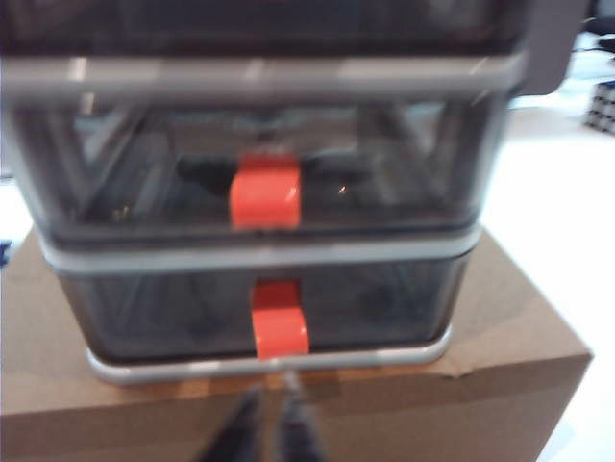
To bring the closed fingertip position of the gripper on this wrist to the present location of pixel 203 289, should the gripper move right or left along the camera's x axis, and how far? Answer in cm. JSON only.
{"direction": "left", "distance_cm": 2.7}

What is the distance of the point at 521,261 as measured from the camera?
14.87 inches

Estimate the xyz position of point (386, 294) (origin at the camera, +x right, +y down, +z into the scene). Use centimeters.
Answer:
(2.5, 2.2, 15.5)

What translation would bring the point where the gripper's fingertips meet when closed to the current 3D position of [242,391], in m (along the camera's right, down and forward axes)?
(-0.017, 0.018, 0.060)

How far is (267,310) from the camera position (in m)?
0.14

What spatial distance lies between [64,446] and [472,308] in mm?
167

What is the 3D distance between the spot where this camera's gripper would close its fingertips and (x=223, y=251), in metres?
0.05

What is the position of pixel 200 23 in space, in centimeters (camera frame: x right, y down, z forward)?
(-2.7, -4.8, 10.1)

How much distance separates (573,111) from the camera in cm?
74.6

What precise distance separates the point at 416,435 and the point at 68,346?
5.63 inches

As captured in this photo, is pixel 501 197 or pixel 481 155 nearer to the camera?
pixel 481 155

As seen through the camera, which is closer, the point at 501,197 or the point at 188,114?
the point at 188,114

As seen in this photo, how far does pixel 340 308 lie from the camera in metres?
0.15

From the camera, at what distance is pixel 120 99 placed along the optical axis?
0.10 metres

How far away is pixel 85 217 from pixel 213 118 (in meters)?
0.05

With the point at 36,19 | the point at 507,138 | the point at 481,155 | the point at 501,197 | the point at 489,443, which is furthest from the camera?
the point at 507,138

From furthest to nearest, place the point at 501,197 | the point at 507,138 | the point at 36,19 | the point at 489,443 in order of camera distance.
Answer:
the point at 507,138 > the point at 501,197 > the point at 489,443 > the point at 36,19

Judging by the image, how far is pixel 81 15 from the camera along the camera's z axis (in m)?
0.10

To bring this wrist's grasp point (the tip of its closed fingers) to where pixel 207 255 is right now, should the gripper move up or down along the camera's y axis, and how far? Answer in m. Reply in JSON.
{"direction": "up", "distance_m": 0.031}

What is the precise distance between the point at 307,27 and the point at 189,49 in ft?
0.09

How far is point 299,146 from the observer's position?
0.12 m

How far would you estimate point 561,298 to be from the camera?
1.104 ft

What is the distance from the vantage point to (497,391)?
17.4 centimetres

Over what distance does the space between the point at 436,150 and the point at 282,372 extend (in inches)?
3.72

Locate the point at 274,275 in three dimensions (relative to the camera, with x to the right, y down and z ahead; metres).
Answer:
(-0.014, 0.014, 0.143)

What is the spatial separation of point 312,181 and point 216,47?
43 mm

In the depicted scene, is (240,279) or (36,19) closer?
(36,19)
